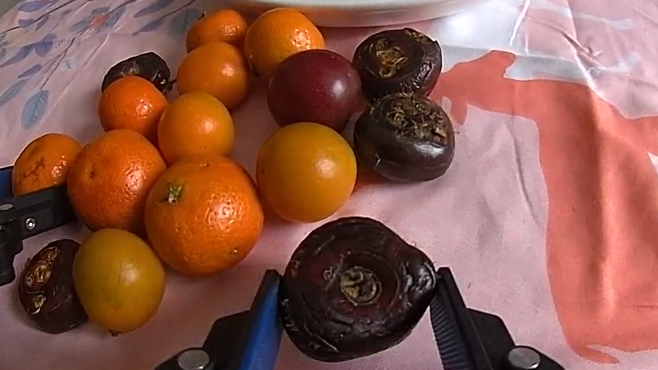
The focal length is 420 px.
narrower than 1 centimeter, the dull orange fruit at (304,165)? no
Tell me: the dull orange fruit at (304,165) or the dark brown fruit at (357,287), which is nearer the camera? the dark brown fruit
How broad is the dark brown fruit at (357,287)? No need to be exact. 4 centimeters
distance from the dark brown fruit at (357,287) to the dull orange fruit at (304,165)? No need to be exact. 5 centimeters
